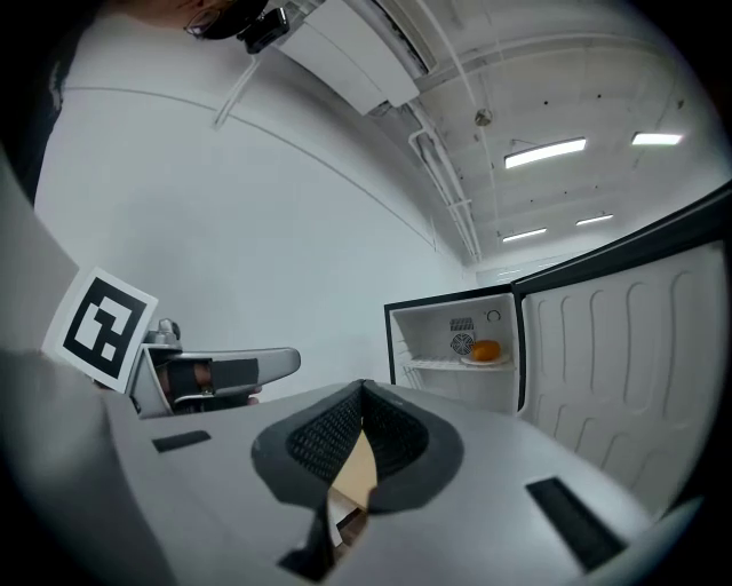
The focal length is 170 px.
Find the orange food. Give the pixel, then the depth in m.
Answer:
(486, 351), 0.446 m

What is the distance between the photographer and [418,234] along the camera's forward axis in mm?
1832

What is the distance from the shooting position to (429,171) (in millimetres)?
1607

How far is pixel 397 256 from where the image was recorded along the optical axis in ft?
4.415

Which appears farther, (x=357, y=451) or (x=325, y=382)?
(x=325, y=382)

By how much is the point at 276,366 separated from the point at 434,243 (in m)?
2.477

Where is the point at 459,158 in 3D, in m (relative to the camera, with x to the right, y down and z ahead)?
(1.451, -2.129, 2.089)

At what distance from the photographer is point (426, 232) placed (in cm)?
203.9

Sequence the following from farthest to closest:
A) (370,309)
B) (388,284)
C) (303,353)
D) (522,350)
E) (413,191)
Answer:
(413,191) → (388,284) → (370,309) → (303,353) → (522,350)

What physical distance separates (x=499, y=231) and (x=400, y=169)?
3243 mm

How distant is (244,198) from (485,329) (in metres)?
1.004

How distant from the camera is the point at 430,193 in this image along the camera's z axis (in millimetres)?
2667

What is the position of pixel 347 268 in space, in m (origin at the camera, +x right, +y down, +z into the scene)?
(-0.100, -0.137, 0.888)

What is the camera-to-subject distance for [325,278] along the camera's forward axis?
77.0 cm

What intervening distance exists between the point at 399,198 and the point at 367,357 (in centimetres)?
152.7

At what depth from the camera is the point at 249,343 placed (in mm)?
483

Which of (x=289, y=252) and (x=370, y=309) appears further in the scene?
(x=370, y=309)

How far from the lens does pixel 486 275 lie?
13.266ft
